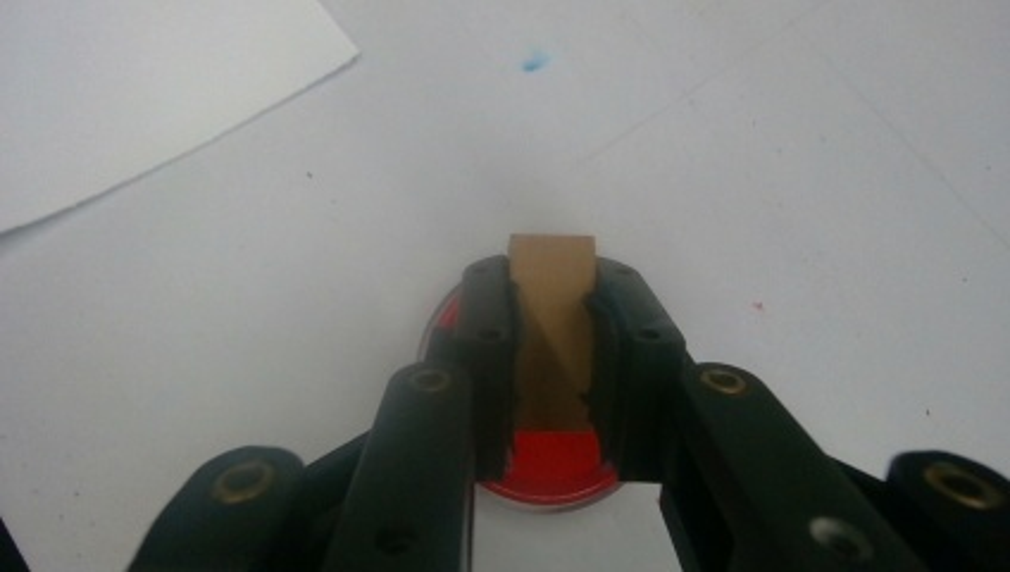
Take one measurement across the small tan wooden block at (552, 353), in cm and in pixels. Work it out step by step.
Real size: about 3.5 cm
Endpoints: (552, 237), (552, 430)
Apparent size = 430 - 237 = 193 px
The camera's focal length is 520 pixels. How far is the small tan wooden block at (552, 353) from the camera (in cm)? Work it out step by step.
Distance = focal length * real size / apparent size = 520 * 3.5 / 193 = 9.4 cm
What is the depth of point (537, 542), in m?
0.163
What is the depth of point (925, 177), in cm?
22.5
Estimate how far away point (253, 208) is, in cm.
17.9
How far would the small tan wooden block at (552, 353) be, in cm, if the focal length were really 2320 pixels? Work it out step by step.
Distance = focal length * real size / apparent size = 2320 * 3.5 / 193 = 42.1 cm
